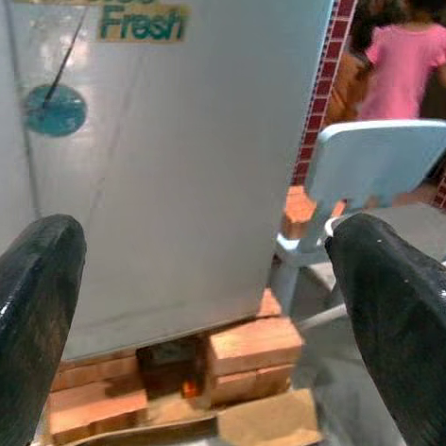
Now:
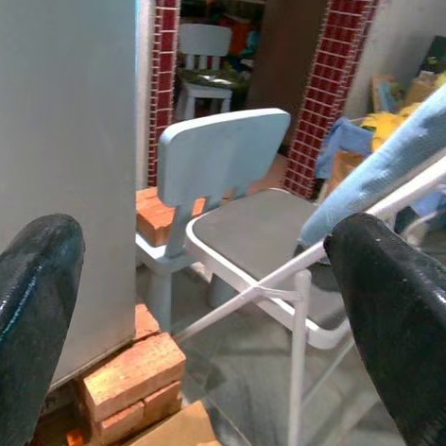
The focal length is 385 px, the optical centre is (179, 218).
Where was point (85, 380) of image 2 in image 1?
[211, 337]
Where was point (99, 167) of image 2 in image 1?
[267, 151]
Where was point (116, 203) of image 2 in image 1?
[273, 185]
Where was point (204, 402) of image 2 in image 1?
[312, 392]
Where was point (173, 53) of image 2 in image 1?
[337, 61]
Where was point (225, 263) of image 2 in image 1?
hidden
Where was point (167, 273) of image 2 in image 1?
[296, 266]
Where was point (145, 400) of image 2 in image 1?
[258, 370]
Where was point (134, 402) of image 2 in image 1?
[249, 369]
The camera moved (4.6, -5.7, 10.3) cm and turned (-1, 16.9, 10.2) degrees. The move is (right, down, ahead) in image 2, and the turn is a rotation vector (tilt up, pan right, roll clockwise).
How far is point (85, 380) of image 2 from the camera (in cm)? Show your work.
Same point in image 1: (211, 337)
Lens distortion: small
Without the rotation = (211, 337) rotated by (1, -16.9, -10.2) degrees = (117, 334)
Shift in y = 334 - 380 = -46 px
Pixels from centre = 334 - 218 = 116 px
Depth = (focal length × move down - pixels from centre × move ahead) / shift = (385 × (-5.7) - 116 × 10.3) / (-46) = (-2194.5 - 1194.8) / (-46) = -3389.3 / (-46) = 73.7 cm
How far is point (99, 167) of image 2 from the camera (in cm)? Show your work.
Same point in image 1: (267, 151)
Lens distortion: small
Without the rotation = (267, 151) rotated by (1, -16.9, -10.2) degrees = (139, 141)
Shift in x = 139 - 99 = 40 px
Pixels from centre = 139 - 179 = -40 px
Depth = (focal length × move right - pixels from centre × move ahead) / shift = (385 × 4.6 - (-40) × 10.3) / 40 = (1771 - (-412)) / 40 = 2183 / 40 = 54.6 cm
